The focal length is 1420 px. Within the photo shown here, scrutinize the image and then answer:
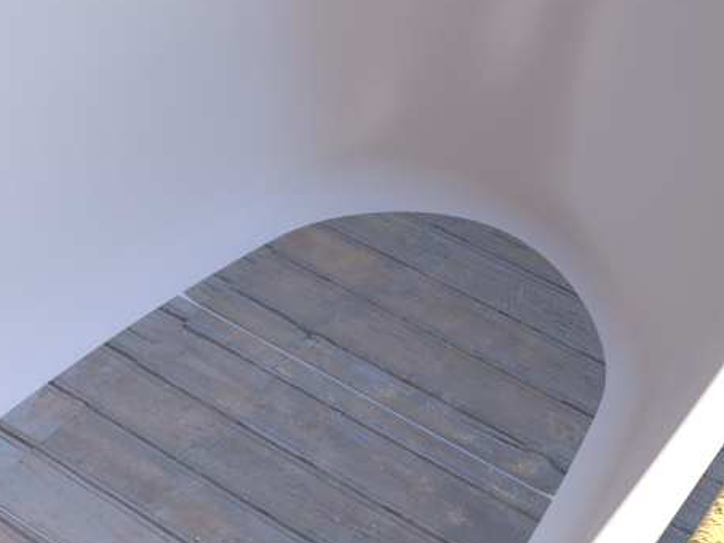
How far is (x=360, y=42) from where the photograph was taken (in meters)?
2.06

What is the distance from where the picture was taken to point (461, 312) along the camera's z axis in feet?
6.29

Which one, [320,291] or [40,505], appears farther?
[320,291]

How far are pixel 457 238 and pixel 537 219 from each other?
119mm

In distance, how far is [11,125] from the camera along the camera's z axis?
1801mm

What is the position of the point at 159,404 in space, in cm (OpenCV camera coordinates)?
(-25, 17, 181)

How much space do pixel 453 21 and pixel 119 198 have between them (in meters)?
0.54

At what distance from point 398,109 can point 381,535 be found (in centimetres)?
70

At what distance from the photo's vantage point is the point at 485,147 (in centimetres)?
208

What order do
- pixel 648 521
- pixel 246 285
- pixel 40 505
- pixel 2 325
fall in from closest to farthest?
pixel 648 521, pixel 40 505, pixel 2 325, pixel 246 285

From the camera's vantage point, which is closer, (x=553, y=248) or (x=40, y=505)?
(x=40, y=505)

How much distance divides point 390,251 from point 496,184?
194mm

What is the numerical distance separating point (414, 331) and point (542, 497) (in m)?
0.32

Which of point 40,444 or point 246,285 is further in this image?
point 246,285

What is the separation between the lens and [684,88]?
1.90 metres

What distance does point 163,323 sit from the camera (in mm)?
1911

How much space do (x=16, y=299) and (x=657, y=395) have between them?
2.67 feet

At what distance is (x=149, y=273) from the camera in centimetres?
195

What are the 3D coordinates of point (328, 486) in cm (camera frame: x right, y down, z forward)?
(-4, 26, 170)

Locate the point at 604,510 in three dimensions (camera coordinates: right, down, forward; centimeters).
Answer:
(28, 27, 159)

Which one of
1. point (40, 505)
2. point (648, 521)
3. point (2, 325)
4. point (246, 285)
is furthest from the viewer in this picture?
point (246, 285)

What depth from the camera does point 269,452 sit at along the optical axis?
5.72 ft

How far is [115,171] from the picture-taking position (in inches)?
75.5
